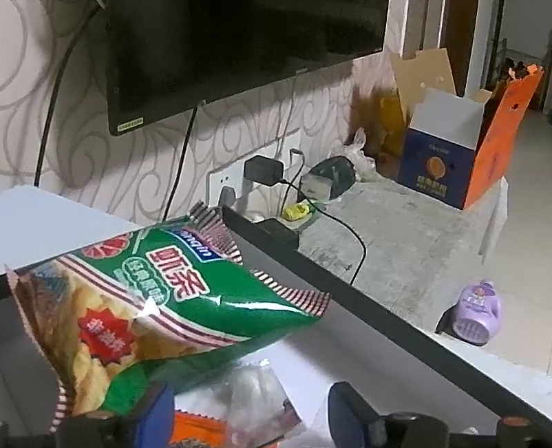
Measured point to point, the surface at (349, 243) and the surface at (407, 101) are 0.483 m apart.
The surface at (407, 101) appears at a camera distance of 1.324 m.
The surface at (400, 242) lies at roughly 1.115 m from the camera.
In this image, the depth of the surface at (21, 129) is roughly 0.541 m.
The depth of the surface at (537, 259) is 2.107 m.
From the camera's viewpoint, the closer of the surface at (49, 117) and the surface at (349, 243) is the surface at (49, 117).
